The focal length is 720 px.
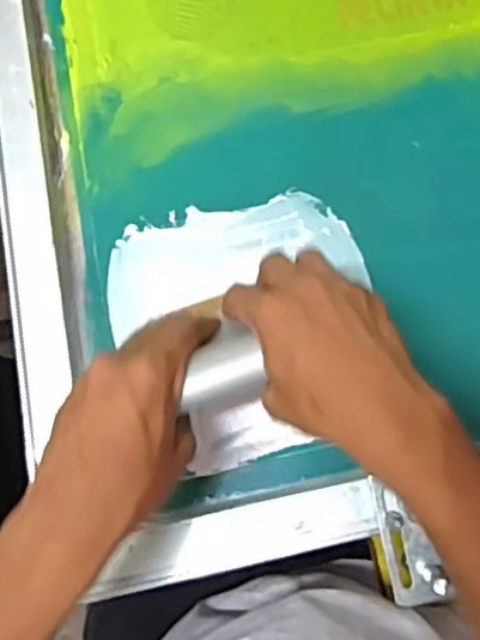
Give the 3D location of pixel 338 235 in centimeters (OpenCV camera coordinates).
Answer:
(7.3, -6.3, 52.1)

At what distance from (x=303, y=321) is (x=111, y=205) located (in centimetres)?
23.1

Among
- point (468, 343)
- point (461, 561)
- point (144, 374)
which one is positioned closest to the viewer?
point (461, 561)

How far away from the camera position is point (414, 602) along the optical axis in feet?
1.513

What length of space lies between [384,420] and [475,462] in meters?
0.052

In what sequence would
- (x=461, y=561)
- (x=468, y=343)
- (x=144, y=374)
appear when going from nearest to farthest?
(x=461, y=561), (x=144, y=374), (x=468, y=343)

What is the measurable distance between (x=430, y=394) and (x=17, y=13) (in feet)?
1.409

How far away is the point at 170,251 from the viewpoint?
53.5cm

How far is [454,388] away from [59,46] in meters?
0.404

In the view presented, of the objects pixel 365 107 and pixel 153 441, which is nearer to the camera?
pixel 153 441

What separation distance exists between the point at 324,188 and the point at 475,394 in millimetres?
186

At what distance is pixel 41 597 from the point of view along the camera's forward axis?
13.85 inches

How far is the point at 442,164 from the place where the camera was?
52.0 cm

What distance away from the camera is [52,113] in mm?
551

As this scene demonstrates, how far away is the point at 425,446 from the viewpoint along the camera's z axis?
34.1 centimetres

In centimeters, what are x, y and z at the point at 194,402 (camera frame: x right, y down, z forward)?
(-2.3, 4.3, 40.4)

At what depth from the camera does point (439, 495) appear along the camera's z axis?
0.340 m

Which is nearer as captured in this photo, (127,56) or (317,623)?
(317,623)

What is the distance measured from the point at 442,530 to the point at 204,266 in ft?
0.865

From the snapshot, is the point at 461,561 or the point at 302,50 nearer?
the point at 461,561

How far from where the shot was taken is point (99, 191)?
0.543 meters

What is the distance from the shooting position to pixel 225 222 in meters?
0.534

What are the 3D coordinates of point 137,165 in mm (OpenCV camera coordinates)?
(-77, -119, 544)
